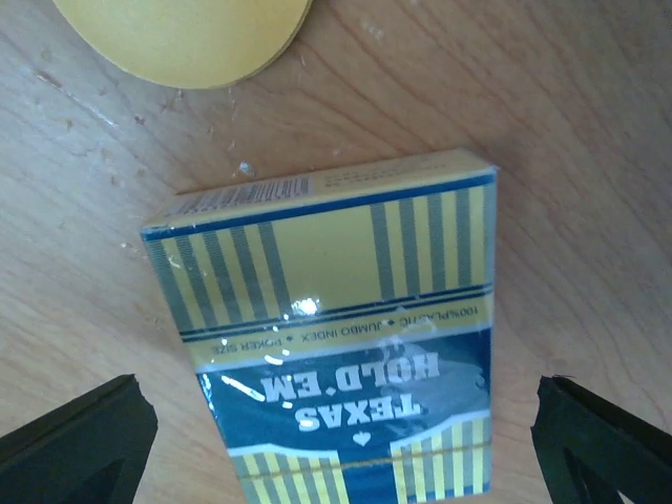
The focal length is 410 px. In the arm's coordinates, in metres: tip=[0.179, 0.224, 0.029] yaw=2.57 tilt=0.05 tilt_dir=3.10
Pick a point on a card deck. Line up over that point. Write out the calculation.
Card deck: at (331, 315)
Where the gripper would land: (341, 397)
Error right in the image ≈ -0.003 m
Error up in the image ≈ 0.024 m
Image right, in the arm's axes = (cos(yaw), sin(yaw)) = (cos(2.57), sin(2.57)) = (-0.841, 0.541)
Image up, in the arm's axes = (-sin(yaw), cos(yaw)) = (-0.541, -0.841)
Move = error right * image right + error up * image up = -0.003 * (-0.841, 0.541) + 0.024 * (-0.541, -0.841) = (-0.010, -0.022) m
Goal = tip + move = (0.179, 0.224) + (-0.010, -0.022) = (0.169, 0.202) m
Distance to move = sqrt((-0.010)^2 + (-0.022)^2) = 0.024 m
Already lined up (within 0.02 m)? 0.024 >= 0.02, so no
